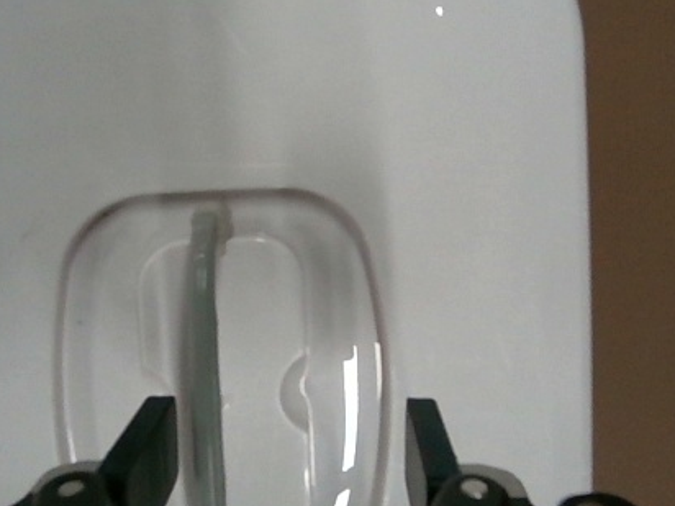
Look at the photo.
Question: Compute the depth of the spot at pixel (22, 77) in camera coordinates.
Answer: 16.7 cm

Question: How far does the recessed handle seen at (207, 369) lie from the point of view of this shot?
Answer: 18.7 cm

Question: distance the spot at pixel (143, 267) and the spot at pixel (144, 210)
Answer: 1.7 cm

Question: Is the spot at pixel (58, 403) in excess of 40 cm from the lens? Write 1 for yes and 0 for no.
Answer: 0

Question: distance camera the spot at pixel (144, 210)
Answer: 18.0 cm

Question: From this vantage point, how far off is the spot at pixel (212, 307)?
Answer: 18.6 cm

